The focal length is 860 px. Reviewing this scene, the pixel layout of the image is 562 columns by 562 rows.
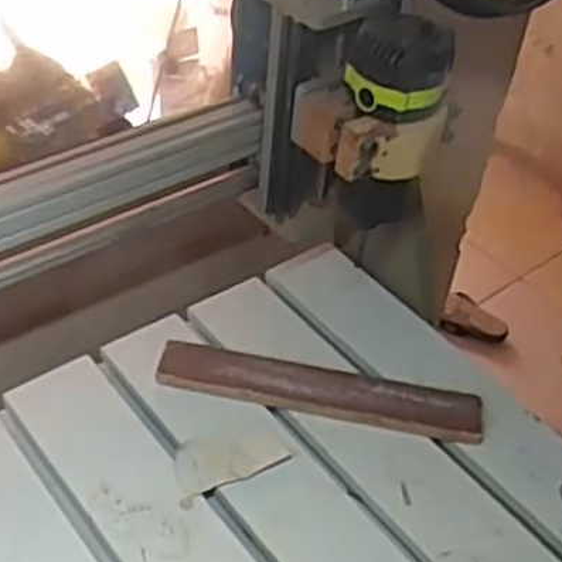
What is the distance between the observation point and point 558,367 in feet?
6.27

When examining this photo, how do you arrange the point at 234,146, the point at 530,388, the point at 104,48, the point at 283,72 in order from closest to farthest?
1. the point at 283,72
2. the point at 234,146
3. the point at 530,388
4. the point at 104,48

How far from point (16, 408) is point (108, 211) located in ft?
0.65

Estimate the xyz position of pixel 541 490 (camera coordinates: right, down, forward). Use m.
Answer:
(0.230, 0.185, 0.760)

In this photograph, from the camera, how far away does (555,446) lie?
0.79m

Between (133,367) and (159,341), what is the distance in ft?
0.12

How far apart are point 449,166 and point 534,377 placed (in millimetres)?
629

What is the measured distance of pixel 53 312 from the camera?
1.00 metres

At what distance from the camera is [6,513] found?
0.70 meters

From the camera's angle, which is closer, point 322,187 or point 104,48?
point 322,187

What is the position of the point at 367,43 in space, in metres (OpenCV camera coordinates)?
(0.067, -0.184, 0.680)

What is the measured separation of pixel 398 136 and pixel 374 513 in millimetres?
312

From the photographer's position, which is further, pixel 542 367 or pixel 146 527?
pixel 542 367

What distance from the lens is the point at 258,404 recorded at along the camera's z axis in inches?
31.24

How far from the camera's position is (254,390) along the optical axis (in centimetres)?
79.7

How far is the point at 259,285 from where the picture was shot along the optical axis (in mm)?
924

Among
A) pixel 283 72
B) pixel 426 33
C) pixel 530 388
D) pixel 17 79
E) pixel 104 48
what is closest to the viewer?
pixel 426 33

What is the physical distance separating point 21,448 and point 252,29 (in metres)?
0.41

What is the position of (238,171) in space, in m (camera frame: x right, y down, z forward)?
(-0.040, -0.102, 0.813)

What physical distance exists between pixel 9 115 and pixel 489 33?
0.77 metres

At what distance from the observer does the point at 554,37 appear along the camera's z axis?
2.18 metres

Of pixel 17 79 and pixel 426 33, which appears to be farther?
pixel 17 79

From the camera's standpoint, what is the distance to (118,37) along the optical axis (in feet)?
9.03
